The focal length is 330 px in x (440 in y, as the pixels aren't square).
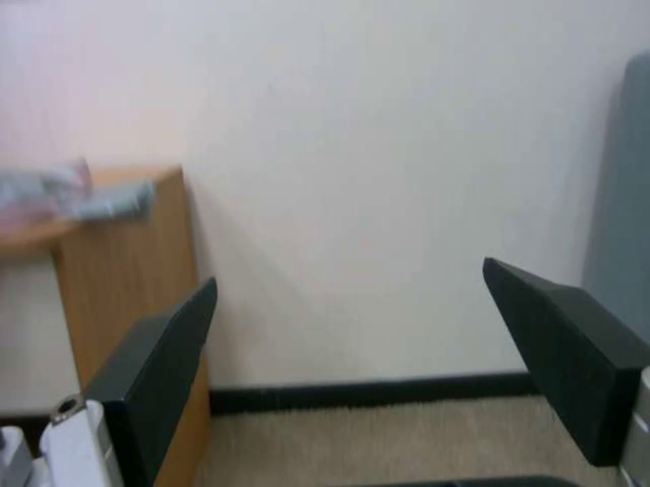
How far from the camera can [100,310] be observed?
0.382 metres

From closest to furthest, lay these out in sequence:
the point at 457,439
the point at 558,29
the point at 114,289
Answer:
1. the point at 114,289
2. the point at 558,29
3. the point at 457,439

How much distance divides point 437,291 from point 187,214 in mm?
531

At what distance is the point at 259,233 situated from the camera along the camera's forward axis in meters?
0.666

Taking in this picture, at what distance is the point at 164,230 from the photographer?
1.777ft

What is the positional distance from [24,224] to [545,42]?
0.801 meters

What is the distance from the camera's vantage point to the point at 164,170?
1.925ft

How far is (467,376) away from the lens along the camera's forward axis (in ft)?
2.480

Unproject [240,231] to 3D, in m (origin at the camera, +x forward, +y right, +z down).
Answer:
(0.665, -0.170, -0.015)

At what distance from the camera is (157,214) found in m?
0.519

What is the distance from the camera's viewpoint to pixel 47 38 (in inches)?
22.70

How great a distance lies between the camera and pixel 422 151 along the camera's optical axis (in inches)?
25.04

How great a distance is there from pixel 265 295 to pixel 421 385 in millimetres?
392

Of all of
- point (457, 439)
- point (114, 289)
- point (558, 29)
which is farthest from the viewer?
point (457, 439)

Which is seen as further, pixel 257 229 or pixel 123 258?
pixel 257 229

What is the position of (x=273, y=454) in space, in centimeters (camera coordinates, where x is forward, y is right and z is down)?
(66.7, -10.4, 32.9)

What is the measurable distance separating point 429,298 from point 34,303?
64.8 cm

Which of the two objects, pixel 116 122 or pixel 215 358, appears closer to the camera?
pixel 116 122

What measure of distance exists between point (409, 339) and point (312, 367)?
0.224 m

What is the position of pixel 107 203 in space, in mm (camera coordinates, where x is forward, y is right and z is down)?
(355, -237, -31)

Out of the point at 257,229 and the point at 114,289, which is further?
the point at 257,229

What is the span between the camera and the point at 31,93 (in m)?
0.596

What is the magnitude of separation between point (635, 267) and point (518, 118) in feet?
0.913
